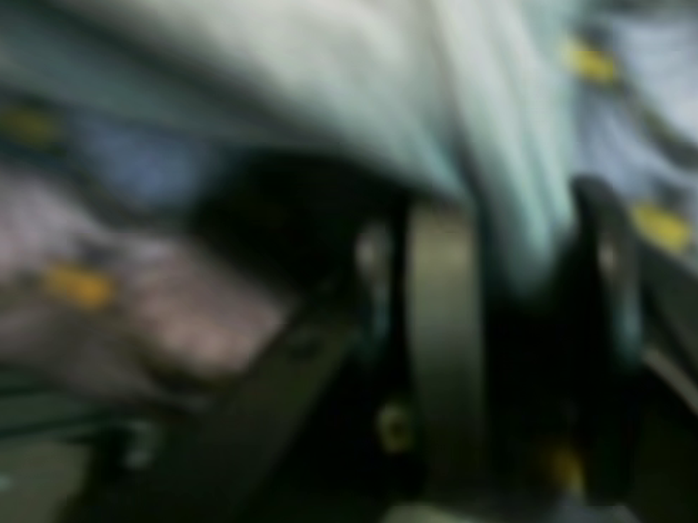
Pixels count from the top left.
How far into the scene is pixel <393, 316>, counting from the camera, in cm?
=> 9.5
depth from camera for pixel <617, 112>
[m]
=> 0.116
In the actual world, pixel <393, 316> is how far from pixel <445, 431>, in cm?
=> 1.5
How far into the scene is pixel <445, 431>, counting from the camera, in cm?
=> 9.4
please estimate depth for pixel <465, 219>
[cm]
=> 9.6
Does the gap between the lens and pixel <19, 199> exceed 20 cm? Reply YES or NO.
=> NO
